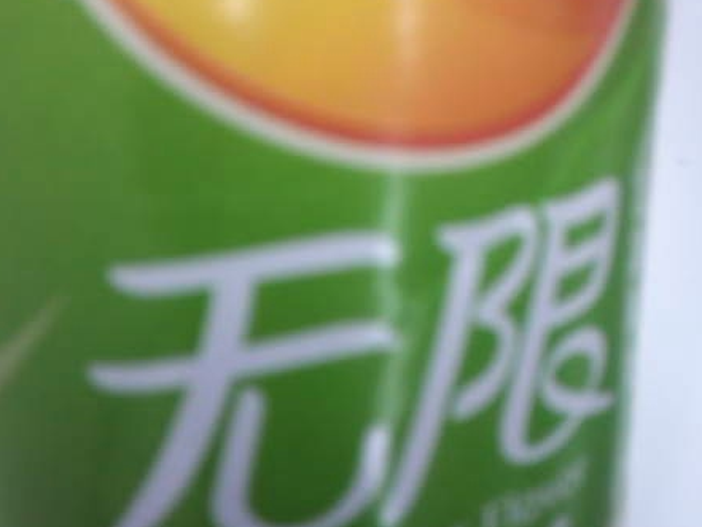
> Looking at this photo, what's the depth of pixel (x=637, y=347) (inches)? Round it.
Around 8 inches.
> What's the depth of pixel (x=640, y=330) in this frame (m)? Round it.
Close to 0.22 meters.
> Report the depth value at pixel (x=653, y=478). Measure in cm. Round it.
Roughly 21 centimeters from the viewpoint.
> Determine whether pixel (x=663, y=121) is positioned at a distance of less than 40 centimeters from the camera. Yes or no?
yes
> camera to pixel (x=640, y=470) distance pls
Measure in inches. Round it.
I'd estimate 8 inches.
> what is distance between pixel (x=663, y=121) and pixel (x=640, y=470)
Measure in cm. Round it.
approx 11 centimeters
